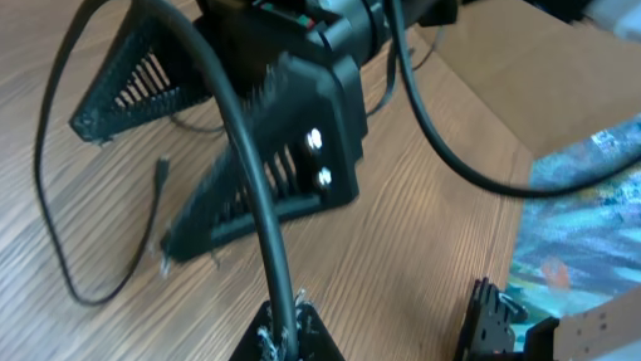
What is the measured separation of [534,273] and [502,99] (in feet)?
1.73

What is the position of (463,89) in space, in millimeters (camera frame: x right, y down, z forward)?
(291, -186, 859)

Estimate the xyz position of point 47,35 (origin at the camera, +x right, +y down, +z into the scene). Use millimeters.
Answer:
(-292, -154, 412)

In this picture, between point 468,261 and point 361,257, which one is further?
point 468,261

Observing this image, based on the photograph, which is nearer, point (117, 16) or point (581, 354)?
point (581, 354)

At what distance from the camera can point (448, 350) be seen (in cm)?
54.3

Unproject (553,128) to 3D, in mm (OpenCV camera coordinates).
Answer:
(470, -104, 856)

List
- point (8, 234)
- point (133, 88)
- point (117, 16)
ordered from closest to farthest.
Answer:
point (133, 88)
point (8, 234)
point (117, 16)

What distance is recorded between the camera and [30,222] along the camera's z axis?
1.105ft

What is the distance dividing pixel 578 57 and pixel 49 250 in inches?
33.75

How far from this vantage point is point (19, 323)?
0.30 m

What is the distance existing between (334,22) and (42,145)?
34.3 centimetres

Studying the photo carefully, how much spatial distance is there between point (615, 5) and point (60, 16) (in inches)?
19.44

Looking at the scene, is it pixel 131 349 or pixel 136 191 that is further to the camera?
pixel 136 191

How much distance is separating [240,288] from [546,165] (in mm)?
775

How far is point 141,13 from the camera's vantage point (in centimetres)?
18.6

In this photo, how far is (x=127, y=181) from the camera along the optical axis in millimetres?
399

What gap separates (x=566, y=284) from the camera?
1103 mm

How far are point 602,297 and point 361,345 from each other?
0.90 m

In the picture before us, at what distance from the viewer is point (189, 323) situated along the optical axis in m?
0.38

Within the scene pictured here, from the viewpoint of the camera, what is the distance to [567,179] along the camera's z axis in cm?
92.1

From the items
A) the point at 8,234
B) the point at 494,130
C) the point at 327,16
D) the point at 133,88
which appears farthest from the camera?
the point at 494,130

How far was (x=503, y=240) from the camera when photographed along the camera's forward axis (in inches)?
28.11
